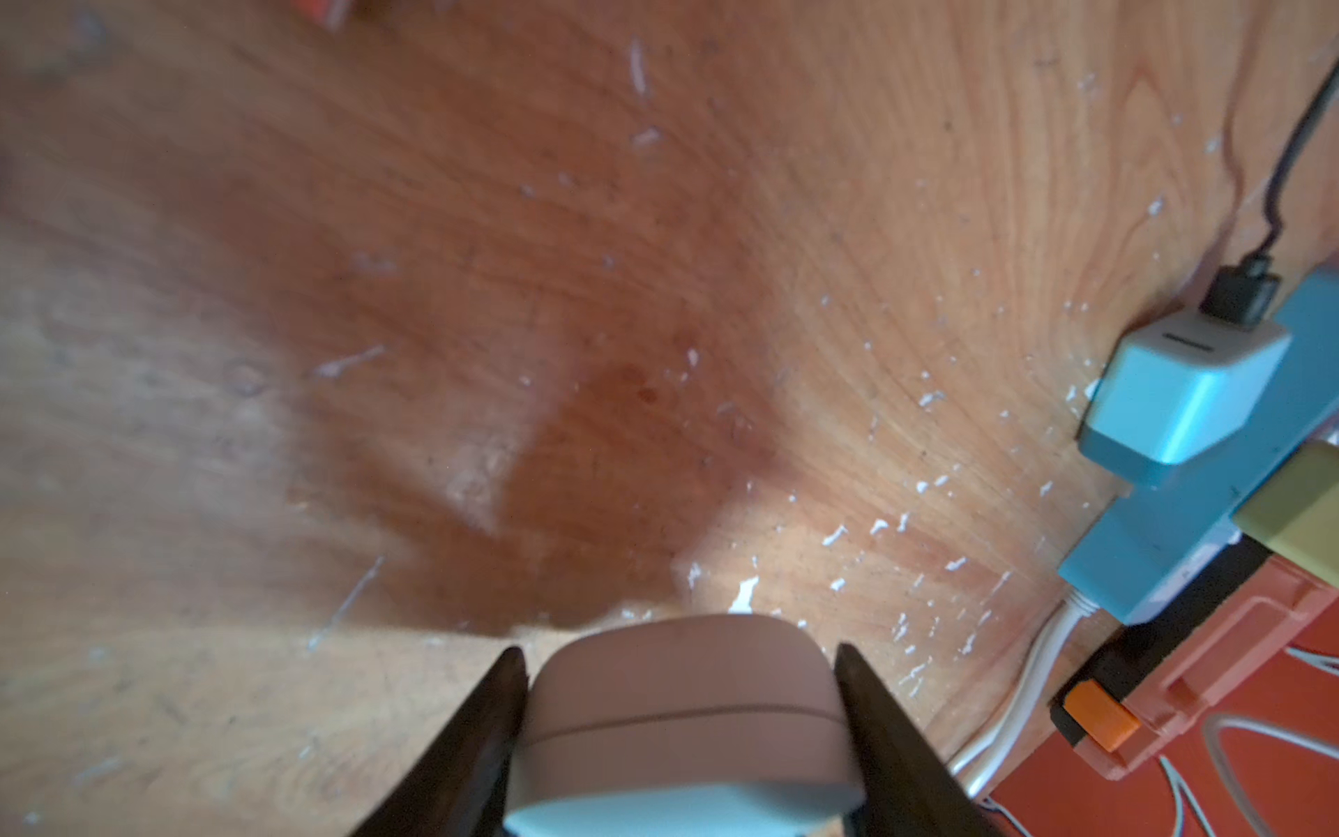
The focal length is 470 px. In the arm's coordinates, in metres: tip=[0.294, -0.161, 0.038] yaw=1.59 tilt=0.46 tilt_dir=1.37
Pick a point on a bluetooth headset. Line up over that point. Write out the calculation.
Bluetooth headset: at (681, 695)
Where the gripper would land: (639, 588)
Gap right in the image ≈ -0.007 m (measured in the arm's xy plane; from this camera angle, the point appears right of the landing spot)
Gap up in the image ≈ 0.022 m (measured in the arm's xy plane; from this camera angle, the point appears below the landing spot)
Image right, in the arm's axes = (cos(yaw), sin(yaw)) = (cos(1.59), sin(1.59)) = (-0.019, 1.000)
Image up, in the arm's axes = (-sin(yaw), cos(yaw)) = (-1.000, -0.019)
Move = gap right × image right + gap up × image up = -0.007 × (-0.019, 1.000) + 0.022 × (-1.000, -0.019) = (-0.022, -0.007) m
New position = tip + move = (0.294, -0.161) + (-0.022, -0.007) = (0.272, -0.168) m
Distance to move = √((-0.022)² + (-0.007)²) = 0.023 m
Lined up before the move (within 0.02 m)? 0.023 ≥ 0.02, so no
